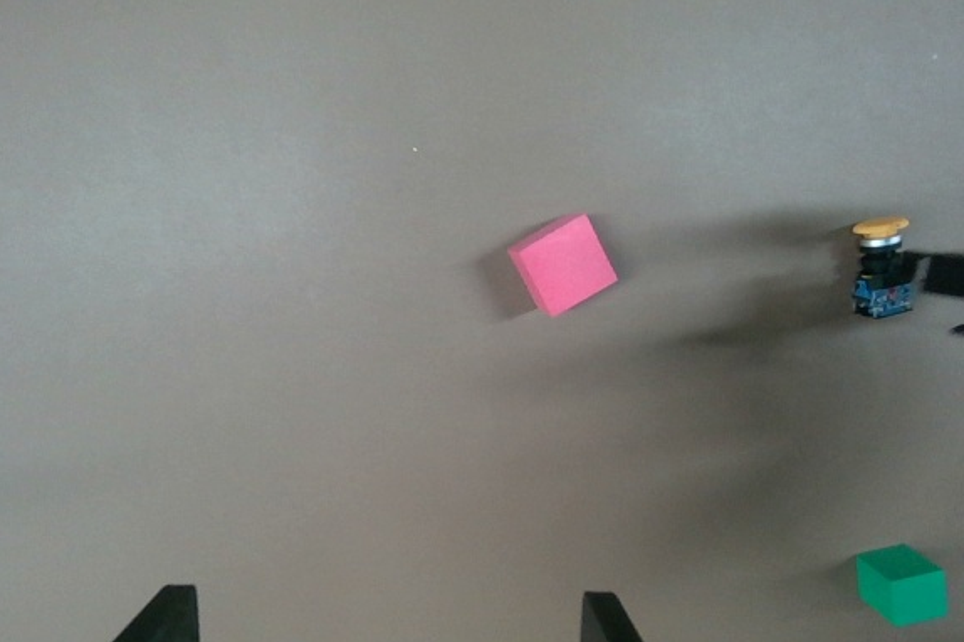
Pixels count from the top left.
how far away is the green cube near <902, 584> from the camera in this shot
I need it in centimeters. around 59.1 cm
How wide is the red foam cube near <563, 264> where the fingers would close on it in centimeters? around 6.4 cm
How far back from the lens is the red foam cube near <563, 264> in centimeters? around 50.7 cm
I want to know how far the green cube near <902, 584> is from the red foam cube near <563, 264>. I need it in centimeters. around 43.8 cm
